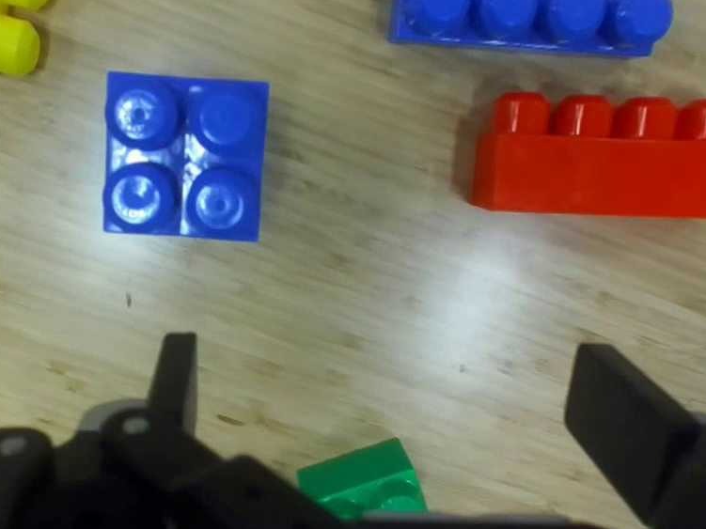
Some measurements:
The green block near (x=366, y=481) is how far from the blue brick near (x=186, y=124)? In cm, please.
Roughly 21.6 centimetres in a straight line.
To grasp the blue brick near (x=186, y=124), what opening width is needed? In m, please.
Something like 0.060 metres.
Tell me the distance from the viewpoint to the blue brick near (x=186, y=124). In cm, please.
26.4 centimetres or so.
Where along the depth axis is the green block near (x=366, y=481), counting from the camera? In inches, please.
About 14.6 inches from the camera.
